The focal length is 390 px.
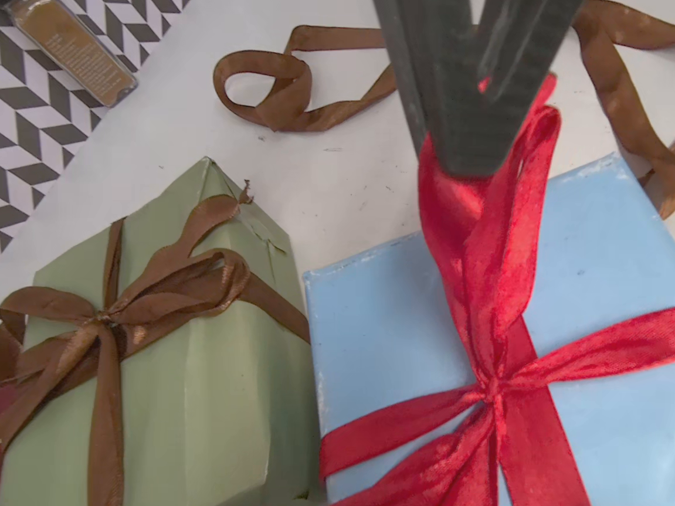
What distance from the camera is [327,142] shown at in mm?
328

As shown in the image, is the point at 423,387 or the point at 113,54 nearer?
the point at 423,387

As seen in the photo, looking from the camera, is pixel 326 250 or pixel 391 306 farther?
pixel 326 250

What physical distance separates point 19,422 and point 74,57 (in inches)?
14.47

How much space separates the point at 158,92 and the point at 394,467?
0.479 metres

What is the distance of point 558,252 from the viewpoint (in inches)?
4.75

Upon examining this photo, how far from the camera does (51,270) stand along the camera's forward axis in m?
0.252

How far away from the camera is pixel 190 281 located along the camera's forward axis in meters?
0.191

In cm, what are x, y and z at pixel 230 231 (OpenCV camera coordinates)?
(-4.9, -0.8, 20.3)

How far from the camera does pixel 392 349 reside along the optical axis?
12.7 cm

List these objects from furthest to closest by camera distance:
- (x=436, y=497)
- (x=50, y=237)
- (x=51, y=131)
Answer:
1. (x=51, y=131)
2. (x=50, y=237)
3. (x=436, y=497)

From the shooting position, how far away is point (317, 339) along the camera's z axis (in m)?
0.142

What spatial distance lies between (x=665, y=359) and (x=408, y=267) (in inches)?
3.31

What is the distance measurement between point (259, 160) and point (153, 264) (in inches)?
6.46

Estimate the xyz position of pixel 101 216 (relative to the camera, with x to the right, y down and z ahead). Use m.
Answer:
(-0.206, -0.027, 0.409)

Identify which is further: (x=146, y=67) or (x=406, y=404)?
(x=146, y=67)

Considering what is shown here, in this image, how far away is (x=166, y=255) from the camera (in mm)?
207

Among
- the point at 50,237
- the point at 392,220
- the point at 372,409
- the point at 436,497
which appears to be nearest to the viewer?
the point at 436,497

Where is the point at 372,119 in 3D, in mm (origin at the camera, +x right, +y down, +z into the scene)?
(30, -95, 319)

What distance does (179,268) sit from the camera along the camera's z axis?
0.193 metres

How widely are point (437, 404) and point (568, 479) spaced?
1.53 inches

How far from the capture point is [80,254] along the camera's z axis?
247mm

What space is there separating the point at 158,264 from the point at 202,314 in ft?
0.127
